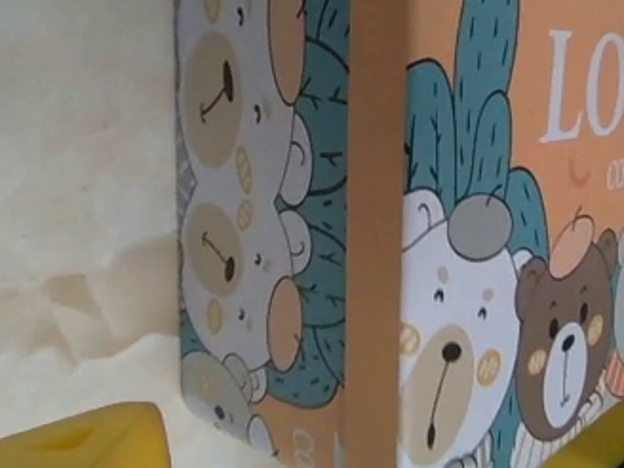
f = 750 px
the cartoon-printed box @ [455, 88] distance from fingertips: 66 mm
